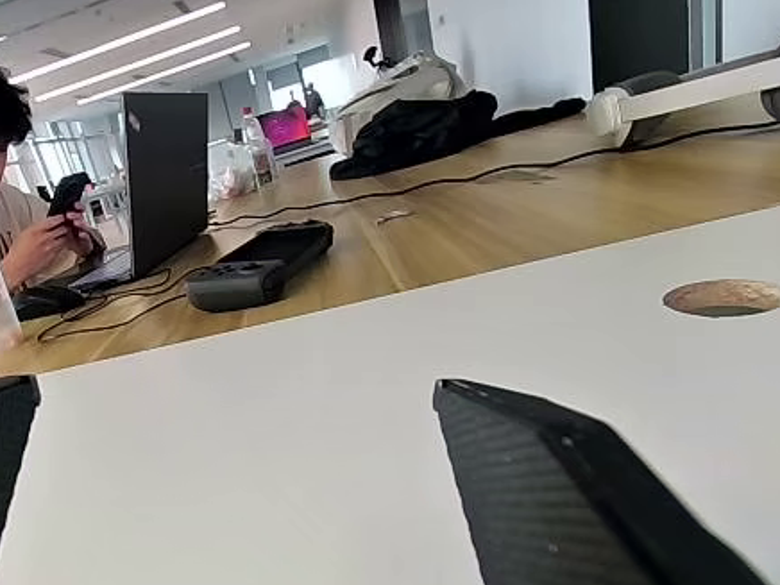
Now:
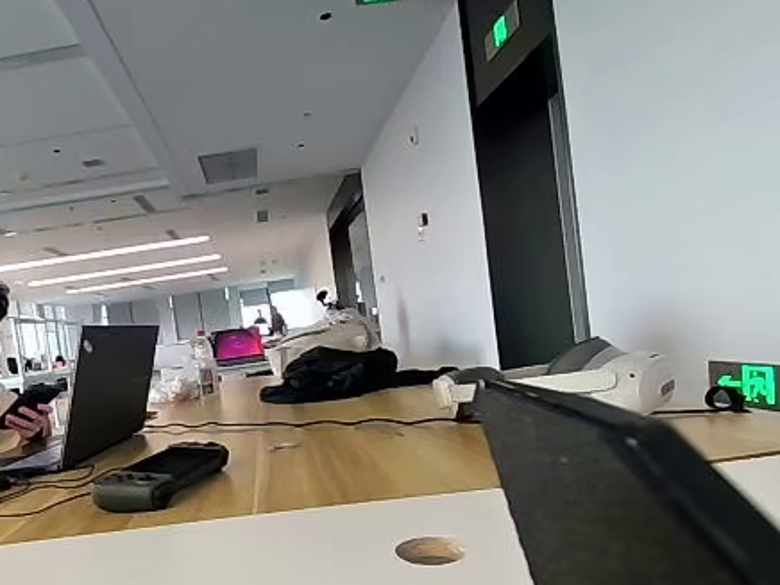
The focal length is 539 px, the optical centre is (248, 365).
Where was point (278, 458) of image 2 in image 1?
[394, 229]
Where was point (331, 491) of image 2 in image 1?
[496, 251]
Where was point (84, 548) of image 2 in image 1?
[202, 352]
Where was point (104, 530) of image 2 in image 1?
[216, 331]
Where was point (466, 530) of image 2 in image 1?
[763, 266]
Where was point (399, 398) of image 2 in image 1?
[512, 145]
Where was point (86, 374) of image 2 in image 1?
[140, 159]
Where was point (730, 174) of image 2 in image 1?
out of view
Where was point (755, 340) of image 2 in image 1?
out of view
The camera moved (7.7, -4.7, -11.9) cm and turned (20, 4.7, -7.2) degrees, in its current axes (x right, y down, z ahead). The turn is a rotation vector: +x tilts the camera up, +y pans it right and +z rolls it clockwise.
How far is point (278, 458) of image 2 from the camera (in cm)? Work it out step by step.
Match in image 1: (394, 229)
Lens distortion: small
With the camera's turn undone = (394, 229) rotated by (-20, -4.7, 7.2) degrees = (348, 436)
Disparity in x = 348 − 278 = 70 px
Pixels from centre = 348 − 248 = 100 px
Depth = (focal length × move right − pixels from centre × move ahead) ÷ disparity = (539 × 7.7 − 100 × (-11.9)) ÷ 70 = (4150.3 − (-1190)) ÷ 70 = 5340.3 ÷ 70 = 76.3 cm
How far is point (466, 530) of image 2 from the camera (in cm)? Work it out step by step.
Match in image 1: (763, 266)
Lens distortion: small
With the camera's turn undone = (763, 266) rotated by (-20, -4.7, 7.2) degrees = (689, 516)
Disparity in x = 689 − 466 = 223 px
Pixels from centre = 689 − 248 = 441 px
Depth = (focal length × move right − pixels from centre × move ahead) ÷ disparity = (539 × 7.7 − 441 × (-11.9)) ÷ 223 = (4150.3 − (-5247.9)) ÷ 223 = 9398.2 ÷ 223 = 42.1 cm
